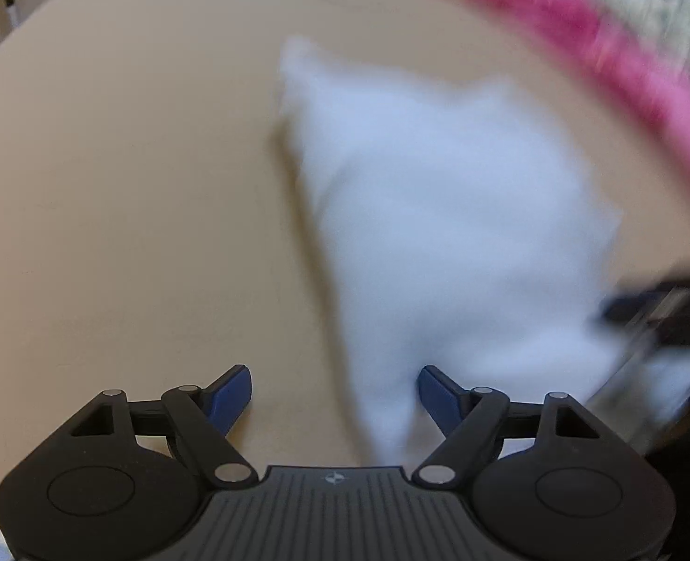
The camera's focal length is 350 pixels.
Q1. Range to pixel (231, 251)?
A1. 0.215 m.

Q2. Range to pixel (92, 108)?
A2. 0.256 m.

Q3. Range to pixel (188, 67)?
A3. 0.299 m.

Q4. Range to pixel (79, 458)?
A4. 0.054 m.

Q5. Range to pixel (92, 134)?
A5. 0.244 m.

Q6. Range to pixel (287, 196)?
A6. 0.240 m.

